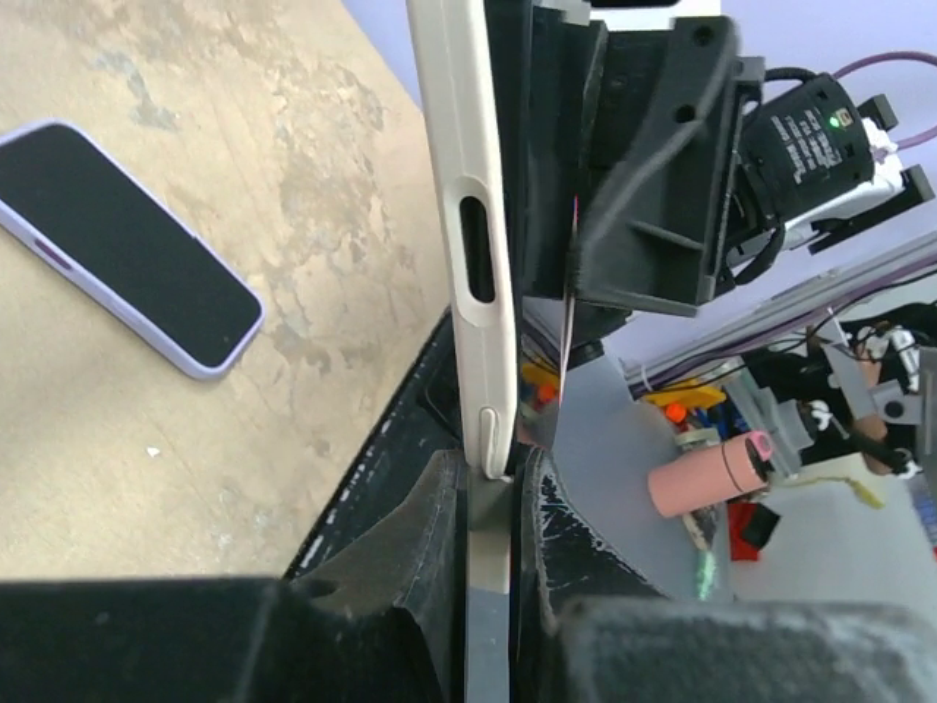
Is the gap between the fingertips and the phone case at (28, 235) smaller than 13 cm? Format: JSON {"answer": false}
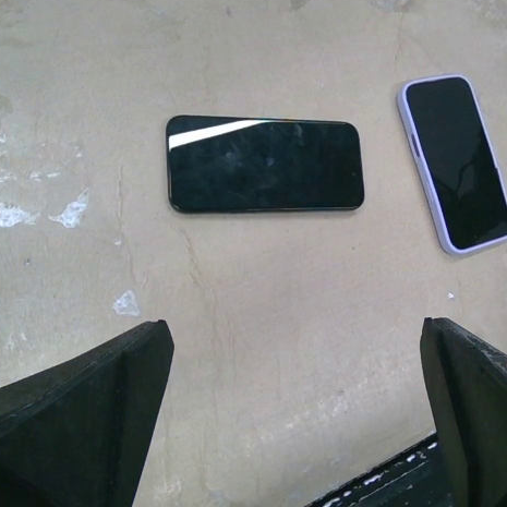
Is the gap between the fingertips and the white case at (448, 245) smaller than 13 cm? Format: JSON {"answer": false}
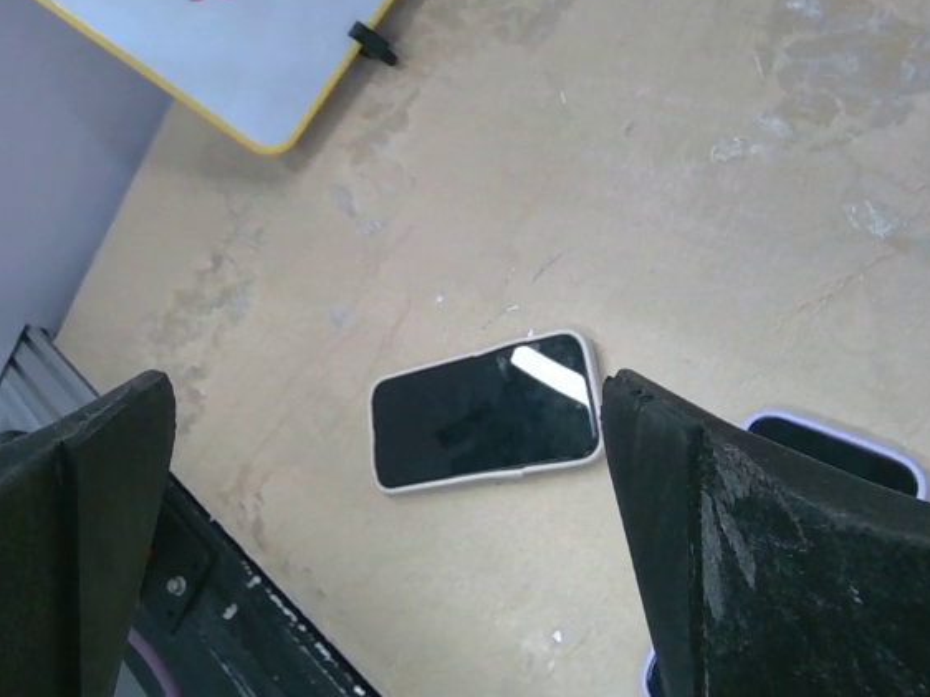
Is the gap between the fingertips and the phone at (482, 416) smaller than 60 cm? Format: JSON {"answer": true}
